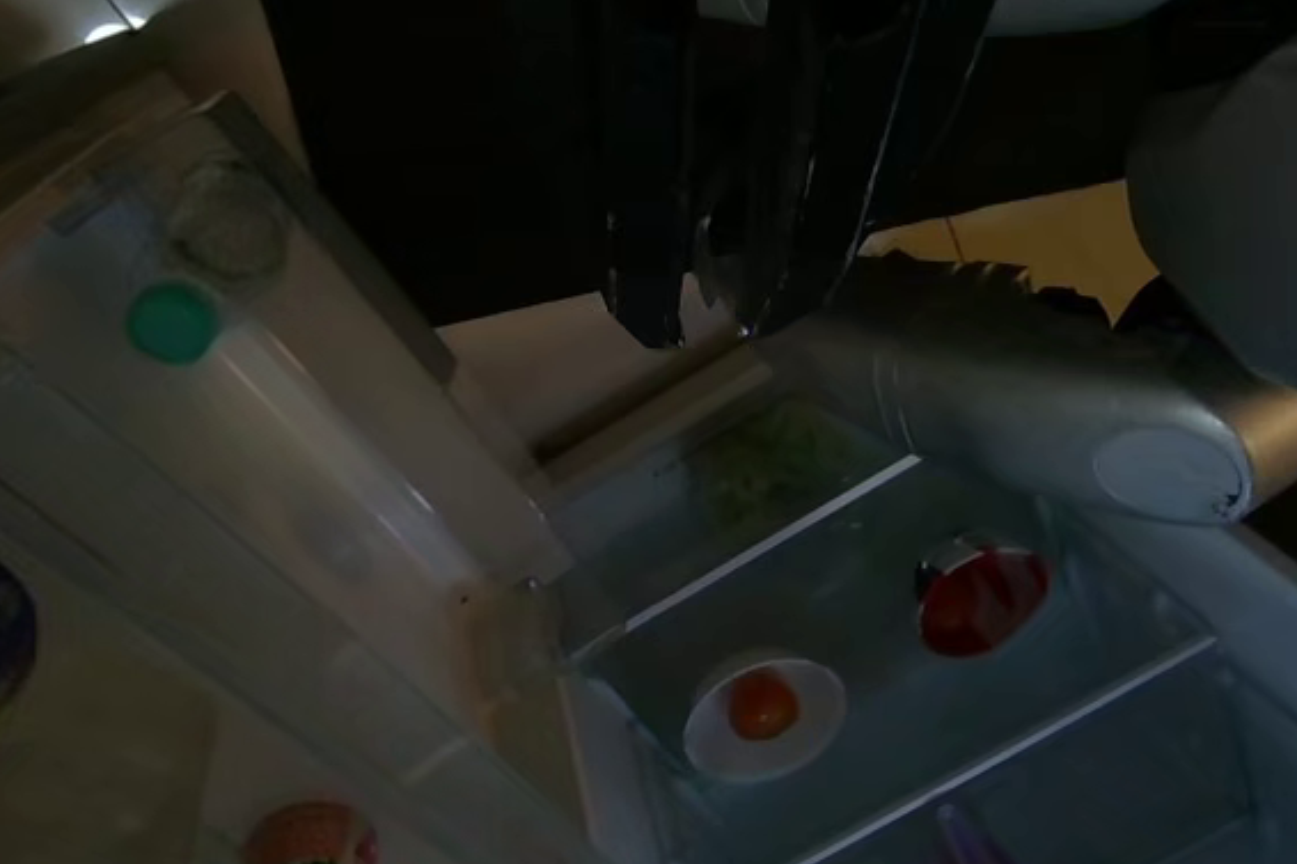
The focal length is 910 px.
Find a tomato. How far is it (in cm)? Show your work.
Position in the image: (761, 707)
Opposite edges: (727, 705), (798, 705)
Size in the image = 798 − 727 = 71 px
True size ≈ 6.2 cm
Depth = focal length × true size / size in the image = 910 × 6.2 / 71 = 79.5 cm
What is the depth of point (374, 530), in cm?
61.4
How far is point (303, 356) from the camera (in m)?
0.571
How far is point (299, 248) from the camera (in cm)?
54.4
